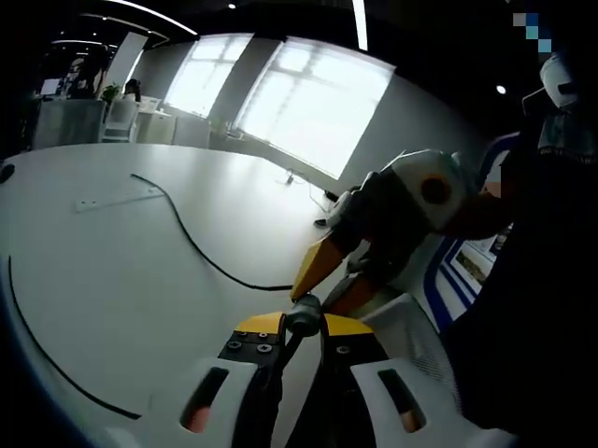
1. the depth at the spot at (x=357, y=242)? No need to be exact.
15 cm from the camera.
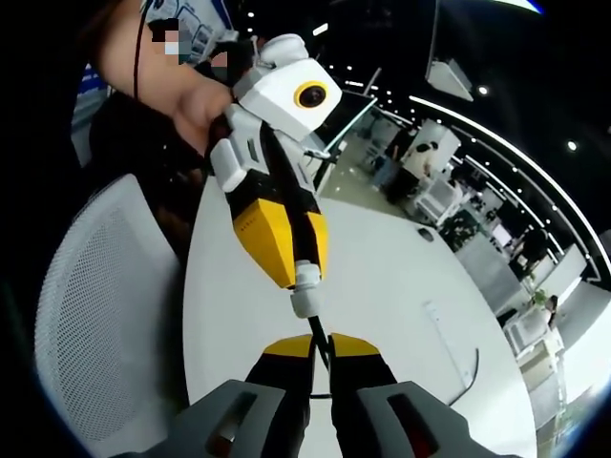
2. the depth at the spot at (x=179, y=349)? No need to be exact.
21 cm from the camera.
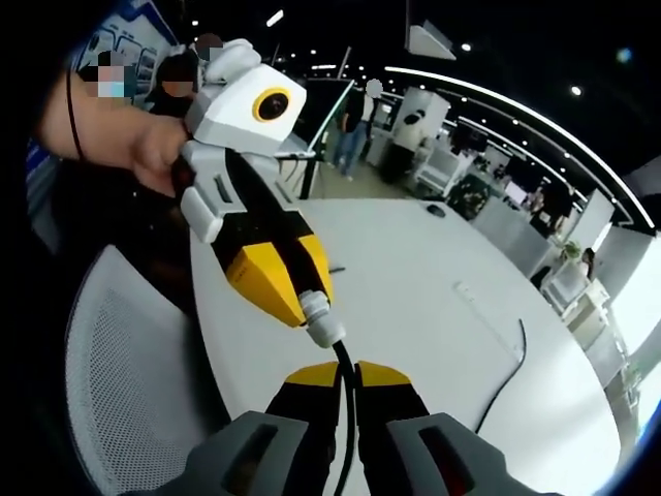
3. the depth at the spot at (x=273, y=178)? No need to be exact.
16 cm from the camera.
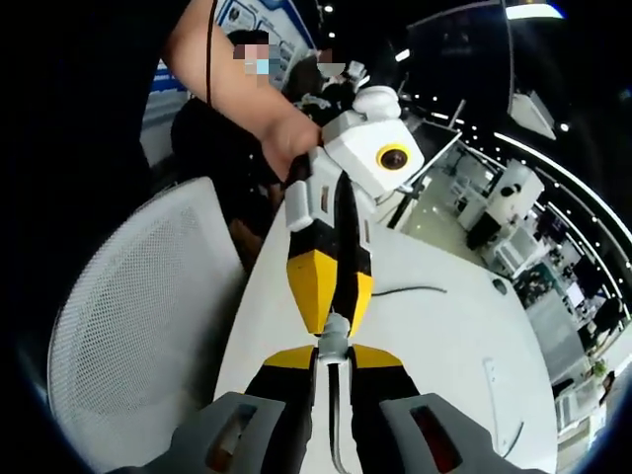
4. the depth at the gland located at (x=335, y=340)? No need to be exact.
11 cm from the camera.
